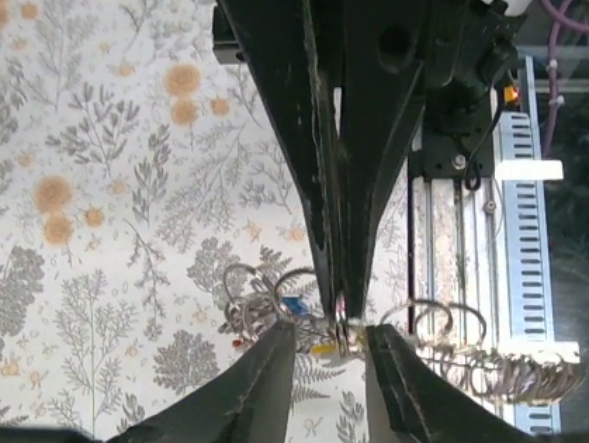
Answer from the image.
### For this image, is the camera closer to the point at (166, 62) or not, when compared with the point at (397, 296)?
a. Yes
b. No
b

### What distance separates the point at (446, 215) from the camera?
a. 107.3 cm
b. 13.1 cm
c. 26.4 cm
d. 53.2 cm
d

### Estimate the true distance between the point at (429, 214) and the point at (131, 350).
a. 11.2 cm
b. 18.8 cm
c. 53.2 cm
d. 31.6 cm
d

